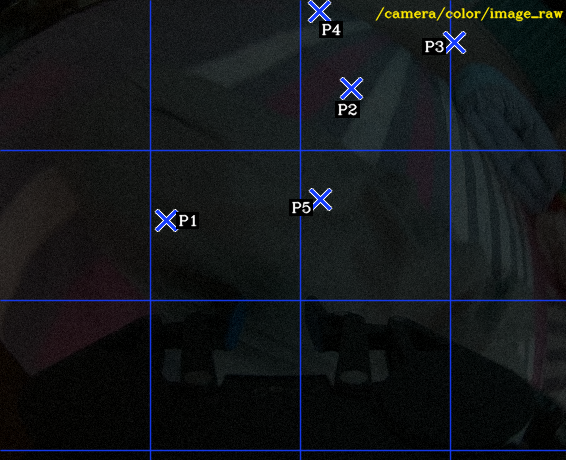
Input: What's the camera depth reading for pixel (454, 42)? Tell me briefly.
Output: Approximately 95.7 centimeters.
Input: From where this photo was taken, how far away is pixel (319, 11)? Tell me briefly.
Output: About 58.9 centimeters.
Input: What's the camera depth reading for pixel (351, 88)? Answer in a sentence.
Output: It's 37.8 centimeters away.
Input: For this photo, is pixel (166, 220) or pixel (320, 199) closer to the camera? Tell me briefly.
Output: Should be pixel (166, 220).
